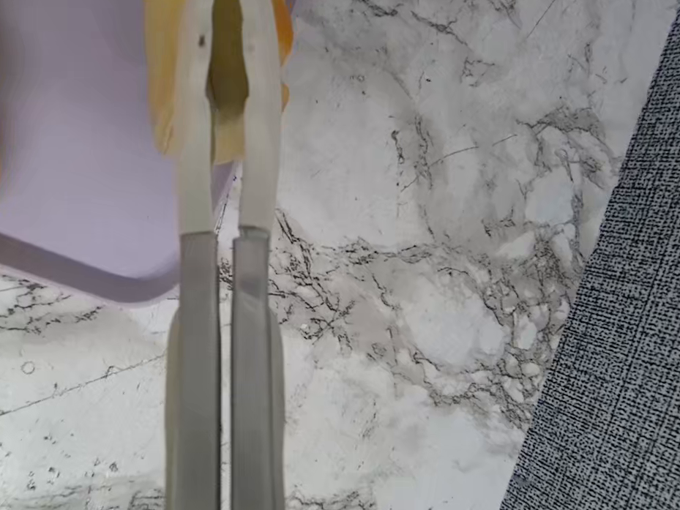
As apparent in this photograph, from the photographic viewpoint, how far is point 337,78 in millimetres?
266

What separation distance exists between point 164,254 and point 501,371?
0.943 feet

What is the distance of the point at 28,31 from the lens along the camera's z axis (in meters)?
0.17

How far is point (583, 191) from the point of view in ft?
1.40

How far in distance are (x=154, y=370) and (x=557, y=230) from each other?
12.55 inches

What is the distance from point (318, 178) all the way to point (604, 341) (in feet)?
1.15

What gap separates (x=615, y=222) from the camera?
51.7cm

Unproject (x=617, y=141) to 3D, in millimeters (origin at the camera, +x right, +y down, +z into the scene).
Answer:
(205, -79, 440)

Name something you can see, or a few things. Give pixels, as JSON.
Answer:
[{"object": "pale bun", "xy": [167, 27]}]

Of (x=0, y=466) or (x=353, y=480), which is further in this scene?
(x=353, y=480)

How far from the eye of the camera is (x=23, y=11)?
0.550 ft

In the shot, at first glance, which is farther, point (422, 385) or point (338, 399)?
point (422, 385)

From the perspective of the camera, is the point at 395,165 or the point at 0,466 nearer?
the point at 0,466

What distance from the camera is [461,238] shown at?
1.147 ft

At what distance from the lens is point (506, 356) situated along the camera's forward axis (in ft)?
1.33

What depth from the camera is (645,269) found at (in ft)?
1.61

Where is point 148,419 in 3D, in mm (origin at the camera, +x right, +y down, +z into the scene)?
(-96, 77, 227)

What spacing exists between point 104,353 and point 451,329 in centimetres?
23.7
